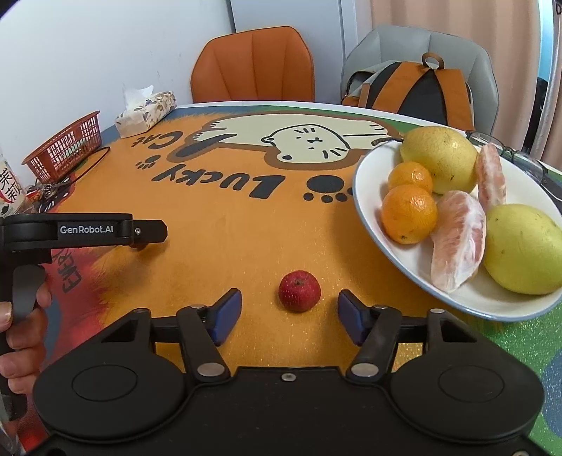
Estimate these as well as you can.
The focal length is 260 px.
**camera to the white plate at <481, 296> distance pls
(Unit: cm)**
14.1 centimetres

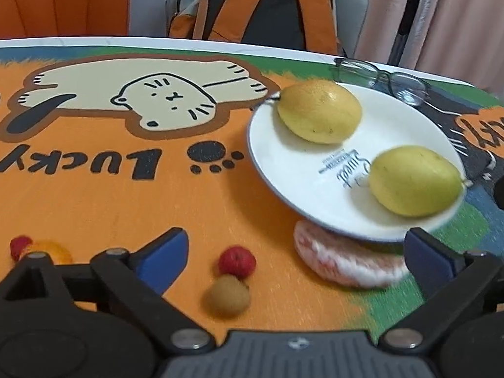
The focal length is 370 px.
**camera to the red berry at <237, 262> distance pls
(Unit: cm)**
23.8 centimetres

